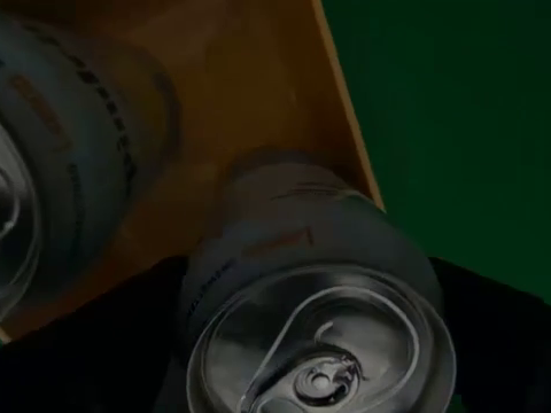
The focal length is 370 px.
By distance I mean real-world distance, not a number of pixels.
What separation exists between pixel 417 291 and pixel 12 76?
8.2cm

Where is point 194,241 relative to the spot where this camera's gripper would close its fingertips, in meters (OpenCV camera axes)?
(-0.048, -0.002, 0.080)

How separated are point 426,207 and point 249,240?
0.143 metres

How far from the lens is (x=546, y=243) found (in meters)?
0.209

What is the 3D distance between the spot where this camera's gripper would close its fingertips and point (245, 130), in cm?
8.6

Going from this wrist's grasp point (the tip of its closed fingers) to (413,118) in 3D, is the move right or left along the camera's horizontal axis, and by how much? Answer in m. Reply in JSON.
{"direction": "right", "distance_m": 0.059}

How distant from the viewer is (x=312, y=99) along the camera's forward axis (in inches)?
6.26

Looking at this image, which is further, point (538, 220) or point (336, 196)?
point (538, 220)

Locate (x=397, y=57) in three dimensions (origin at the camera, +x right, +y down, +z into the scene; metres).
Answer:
(0.054, -0.066, 0.167)

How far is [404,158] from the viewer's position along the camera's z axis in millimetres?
185

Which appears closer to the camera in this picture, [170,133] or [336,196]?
[336,196]

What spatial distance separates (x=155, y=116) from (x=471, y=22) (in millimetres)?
142

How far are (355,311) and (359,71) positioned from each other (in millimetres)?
127

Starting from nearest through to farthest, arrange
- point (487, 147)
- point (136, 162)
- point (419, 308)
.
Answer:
point (419, 308) < point (136, 162) < point (487, 147)

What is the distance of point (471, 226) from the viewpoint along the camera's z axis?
201 millimetres

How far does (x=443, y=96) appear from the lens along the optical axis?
0.175 meters

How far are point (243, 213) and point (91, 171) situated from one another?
0.035 meters

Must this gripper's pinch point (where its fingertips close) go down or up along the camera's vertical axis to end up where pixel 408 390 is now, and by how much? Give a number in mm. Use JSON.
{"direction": "down", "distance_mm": 19}

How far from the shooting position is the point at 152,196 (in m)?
0.179

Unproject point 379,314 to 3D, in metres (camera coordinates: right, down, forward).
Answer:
(0.020, 0.021, 0.073)

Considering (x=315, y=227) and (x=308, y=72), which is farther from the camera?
(x=308, y=72)

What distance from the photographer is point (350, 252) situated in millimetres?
72

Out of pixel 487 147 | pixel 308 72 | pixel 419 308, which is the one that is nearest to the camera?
pixel 419 308

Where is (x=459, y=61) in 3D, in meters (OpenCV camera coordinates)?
(0.083, -0.066, 0.170)

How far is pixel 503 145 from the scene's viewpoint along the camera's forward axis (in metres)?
0.186

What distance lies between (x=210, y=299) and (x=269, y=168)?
0.194 feet

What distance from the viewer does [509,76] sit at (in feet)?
0.573
